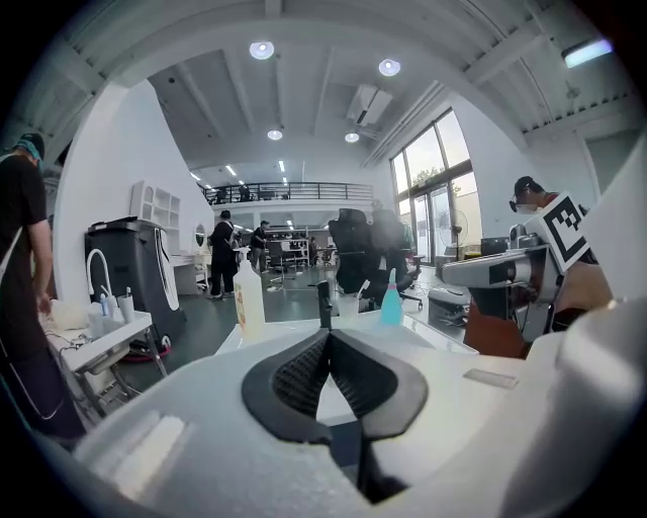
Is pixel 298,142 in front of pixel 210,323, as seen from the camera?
no

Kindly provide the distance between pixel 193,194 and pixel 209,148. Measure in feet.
about 12.4 feet

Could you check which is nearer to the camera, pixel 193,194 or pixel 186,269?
pixel 186,269

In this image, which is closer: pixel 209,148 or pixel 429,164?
pixel 429,164

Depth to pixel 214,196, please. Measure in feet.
about 17.8 feet

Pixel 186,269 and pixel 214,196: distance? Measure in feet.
about 15.2 feet

